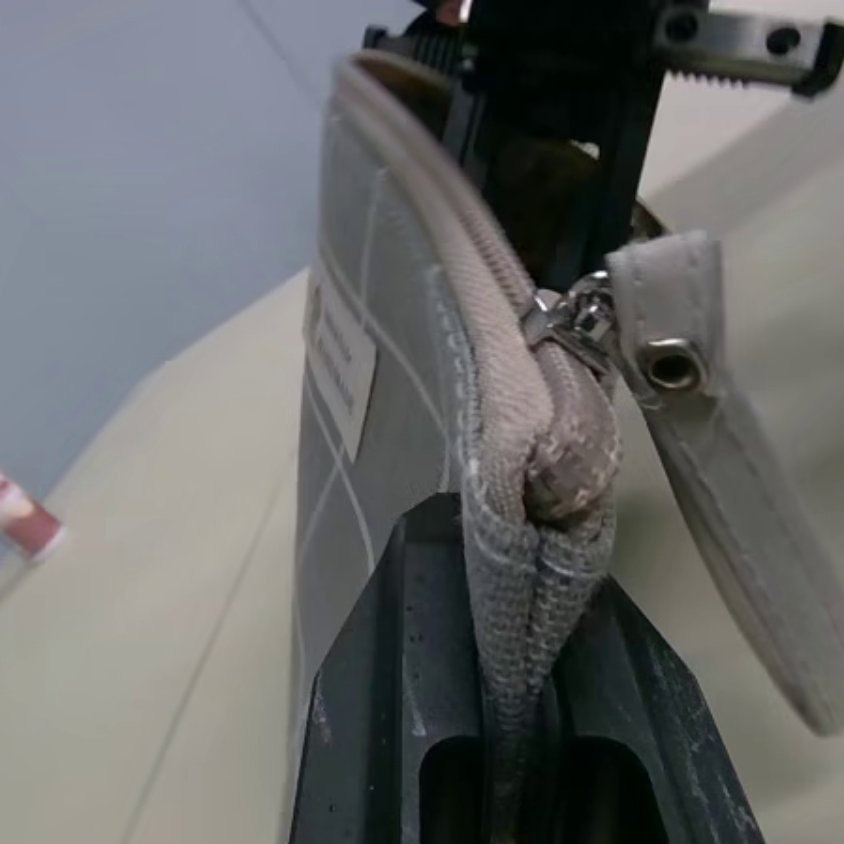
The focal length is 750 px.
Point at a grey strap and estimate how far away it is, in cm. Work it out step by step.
Location: (741, 508)
Opposite edges: (681, 508), (781, 470)
Size in pixels = √((781 − 681)² + (508 − 470)²) = 107 px
Actual size ≈ 1.2 cm
Depth = focal length × actual size ÷ size in pixels = 750 × 1.2 ÷ 107 = 8.4 cm
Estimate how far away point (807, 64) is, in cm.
13.4
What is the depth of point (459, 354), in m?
0.081
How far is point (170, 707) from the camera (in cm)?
27.5
